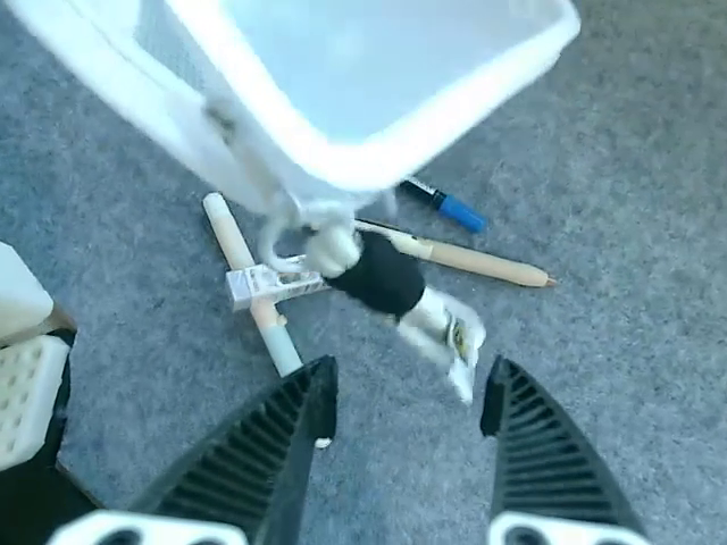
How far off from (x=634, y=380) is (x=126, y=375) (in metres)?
0.257

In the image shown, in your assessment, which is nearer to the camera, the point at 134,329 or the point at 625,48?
the point at 134,329

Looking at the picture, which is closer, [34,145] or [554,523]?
[554,523]

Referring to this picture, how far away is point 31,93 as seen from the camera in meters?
0.282

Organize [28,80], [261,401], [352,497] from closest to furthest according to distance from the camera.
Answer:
[261,401] → [352,497] → [28,80]

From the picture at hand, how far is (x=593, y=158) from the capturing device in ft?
0.935

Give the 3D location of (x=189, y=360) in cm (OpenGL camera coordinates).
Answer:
(-9.5, -4.4, -25.9)

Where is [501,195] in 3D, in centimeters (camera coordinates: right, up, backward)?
(6.8, 4.2, -28.0)

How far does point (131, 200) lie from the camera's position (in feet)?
0.896

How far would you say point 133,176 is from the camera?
0.904 feet

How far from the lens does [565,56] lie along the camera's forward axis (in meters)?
0.297

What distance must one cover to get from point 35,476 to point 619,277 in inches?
12.18

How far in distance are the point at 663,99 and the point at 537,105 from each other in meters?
0.074

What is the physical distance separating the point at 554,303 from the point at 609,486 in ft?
0.637

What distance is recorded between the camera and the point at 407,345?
0.264 metres

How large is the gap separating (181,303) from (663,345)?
9.92 inches

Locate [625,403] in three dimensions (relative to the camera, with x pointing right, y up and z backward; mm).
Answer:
(127, -67, -262)

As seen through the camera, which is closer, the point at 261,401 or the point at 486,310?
the point at 261,401

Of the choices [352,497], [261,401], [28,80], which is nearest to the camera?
[261,401]

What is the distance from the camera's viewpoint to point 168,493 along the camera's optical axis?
0.081 m

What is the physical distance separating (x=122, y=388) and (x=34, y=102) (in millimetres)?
165

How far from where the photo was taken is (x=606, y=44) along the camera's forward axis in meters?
0.300

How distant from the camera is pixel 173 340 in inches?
10.26
